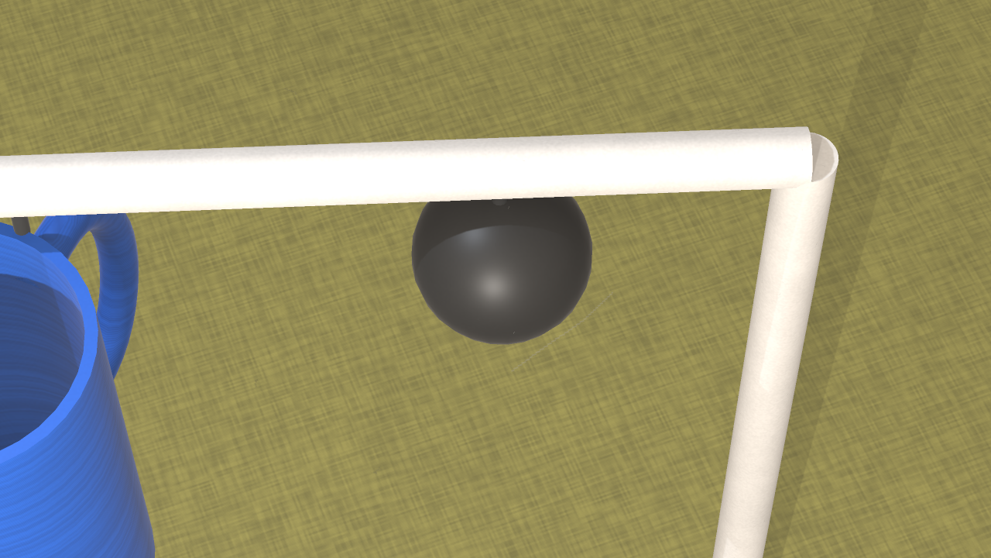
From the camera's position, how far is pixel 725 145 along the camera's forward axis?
2.055 ft

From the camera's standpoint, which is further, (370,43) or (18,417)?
(370,43)

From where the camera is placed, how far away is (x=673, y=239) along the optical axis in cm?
108.5

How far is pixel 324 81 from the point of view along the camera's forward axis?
1125 mm

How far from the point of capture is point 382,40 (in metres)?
1.137

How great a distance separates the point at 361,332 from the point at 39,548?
1.368 ft

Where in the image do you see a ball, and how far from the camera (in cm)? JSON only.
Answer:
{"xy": [502, 265], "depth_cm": 63.7}

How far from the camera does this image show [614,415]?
40.99 inches

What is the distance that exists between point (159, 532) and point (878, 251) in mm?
298

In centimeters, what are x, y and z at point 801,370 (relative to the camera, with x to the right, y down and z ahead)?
(11.6, 3.4, 105.3)

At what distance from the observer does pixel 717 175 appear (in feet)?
2.055

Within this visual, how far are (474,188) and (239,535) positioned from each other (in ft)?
1.353

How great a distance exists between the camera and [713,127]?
1.115 metres

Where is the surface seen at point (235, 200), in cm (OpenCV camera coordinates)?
(-5.8, -1.8, 62.4)

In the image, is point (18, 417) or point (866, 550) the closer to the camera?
point (18, 417)

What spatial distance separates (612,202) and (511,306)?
0.457 m

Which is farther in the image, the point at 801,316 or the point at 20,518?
the point at 801,316

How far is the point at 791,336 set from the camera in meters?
0.685
